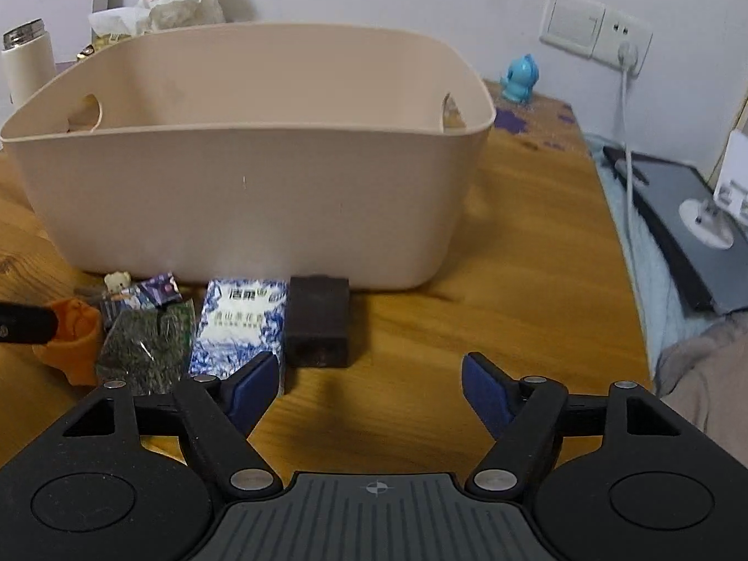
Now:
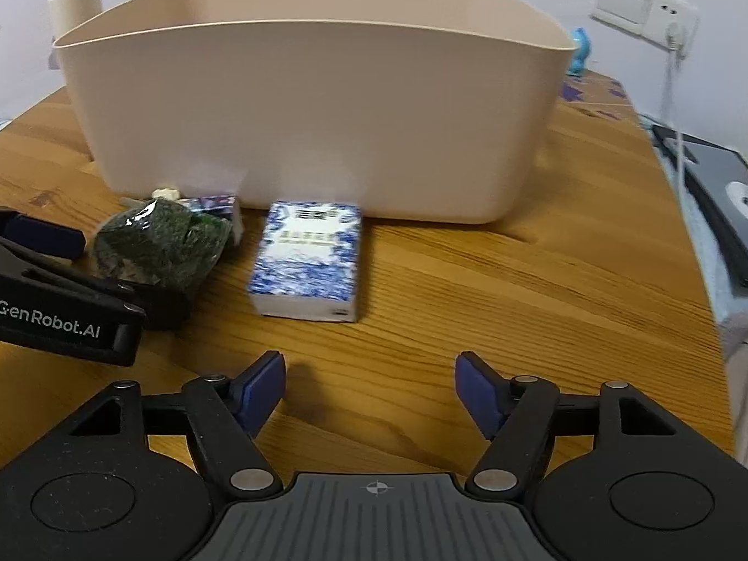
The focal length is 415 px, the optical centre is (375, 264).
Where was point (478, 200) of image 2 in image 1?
[399, 271]
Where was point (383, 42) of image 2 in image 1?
[290, 143]
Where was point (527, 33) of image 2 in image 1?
[457, 87]
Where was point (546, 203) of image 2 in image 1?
[477, 257]
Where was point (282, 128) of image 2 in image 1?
[208, 220]
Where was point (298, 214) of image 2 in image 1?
[230, 294]
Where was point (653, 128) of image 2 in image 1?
[604, 150]
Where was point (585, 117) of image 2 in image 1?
[529, 152]
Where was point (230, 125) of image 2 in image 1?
[162, 217]
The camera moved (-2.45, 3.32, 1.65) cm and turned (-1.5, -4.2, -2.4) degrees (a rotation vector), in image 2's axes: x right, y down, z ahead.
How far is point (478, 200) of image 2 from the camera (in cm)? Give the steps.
Match in image 1: (399, 271)
Lens distortion: small
Without the rotation = (399, 271) rotated by (1.5, 4.2, 2.4) degrees = (430, 262)
Disparity in y = 262 - 200 = 62 px
Pixels from centre = 262 - 264 = -2 px
Depth = (focal length * move down - pixels from centre * move ahead) / disparity = (415 * 3.32 - (-2) * 1.65) / 62 = (1377.8 - (-3.3)) / 62 = 1381.1 / 62 = 22.3 cm
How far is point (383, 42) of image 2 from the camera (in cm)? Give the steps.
Match in image 1: (290, 143)
Lens distortion: too large to triangulate
Estimated depth ~ 14.9 cm
